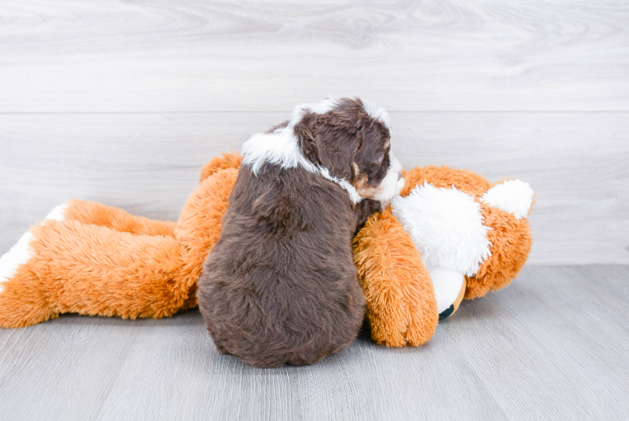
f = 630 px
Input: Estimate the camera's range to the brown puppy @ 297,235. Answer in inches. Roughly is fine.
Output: approx. 26 inches
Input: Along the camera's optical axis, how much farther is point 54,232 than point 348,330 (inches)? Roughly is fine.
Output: approx. 4 inches
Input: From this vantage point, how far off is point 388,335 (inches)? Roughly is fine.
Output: approx. 28 inches
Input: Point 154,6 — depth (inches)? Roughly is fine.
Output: approx. 34 inches
